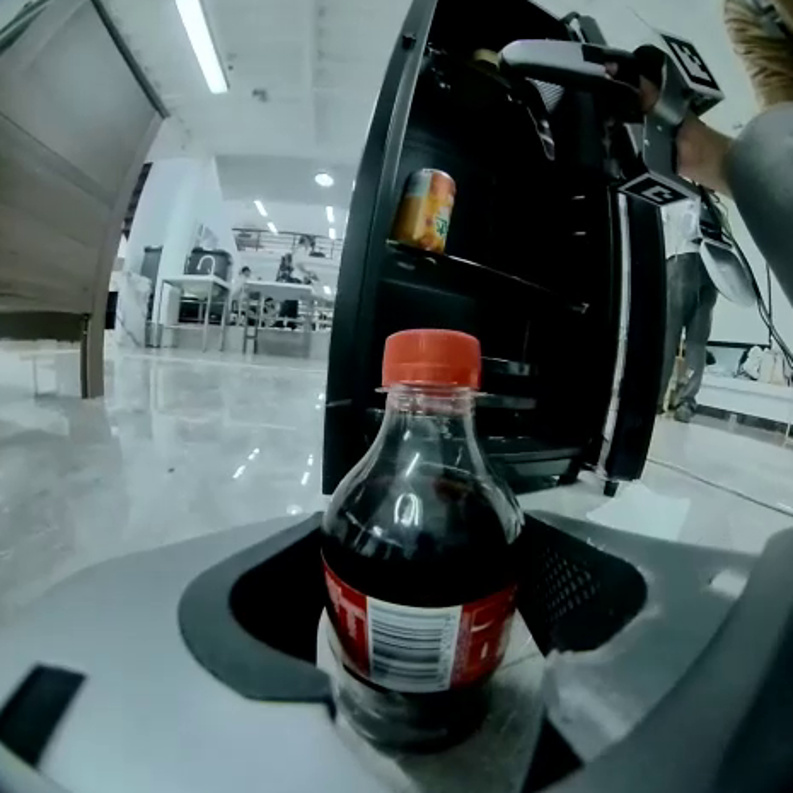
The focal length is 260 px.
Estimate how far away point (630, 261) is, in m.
0.267
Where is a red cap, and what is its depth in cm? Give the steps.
Position in the image: (432, 358)
Opposite edges: (432, 329), (432, 386)
Apparent size = 386 − 329 = 57 px
True size ≈ 2.1 cm
Depth = focal length × true size ÷ apparent size = 260 × 2.1 ÷ 57 = 9.6 cm
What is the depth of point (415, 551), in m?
0.075
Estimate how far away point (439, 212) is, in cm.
25.4
